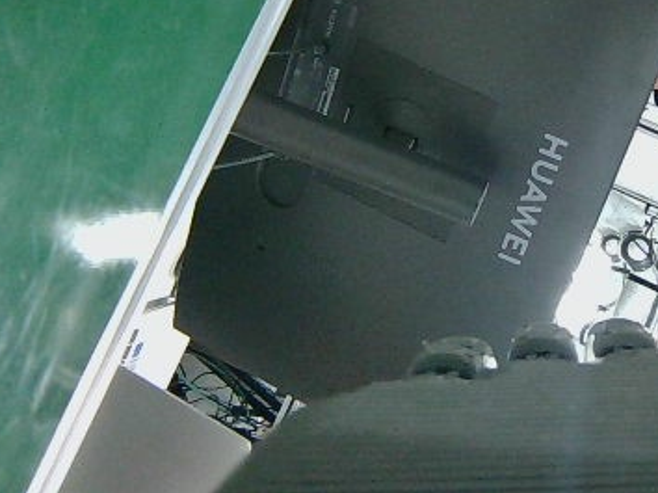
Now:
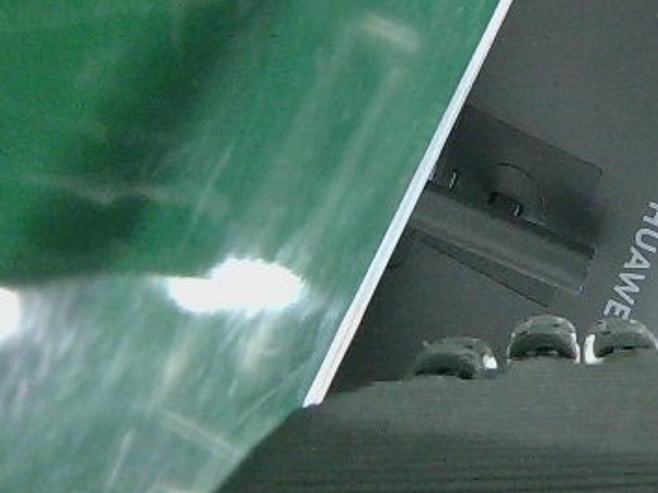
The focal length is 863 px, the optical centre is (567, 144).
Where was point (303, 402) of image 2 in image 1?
[120, 300]
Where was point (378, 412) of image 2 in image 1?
on the gripper
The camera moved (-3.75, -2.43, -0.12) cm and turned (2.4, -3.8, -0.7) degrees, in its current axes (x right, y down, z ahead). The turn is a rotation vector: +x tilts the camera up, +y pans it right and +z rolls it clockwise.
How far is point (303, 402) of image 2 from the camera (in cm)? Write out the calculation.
Match in image 1: (120, 300)
Lens distortion: small
With the camera's turn undone = (120, 300) rotated by (-2.4, 3.8, 0.7) degrees = (185, 327)
Parallax in x = 185 - 303 = -118 px
Pixels from centre = 185 - 567 = -382 px
Depth = (focal length × move right - pixels from centre × move ahead) / parallax = (863 × (-3.75) - (-382) × (-0.12)) / (-118) = (-3236.25 - 45.84) / (-118) = -3282.09 / (-118) = 27.8 cm
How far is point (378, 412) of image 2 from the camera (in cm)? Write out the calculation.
Match in image 1: it moves with the camera, so can't triangulate
Estimated depth ≈ 9.0 cm
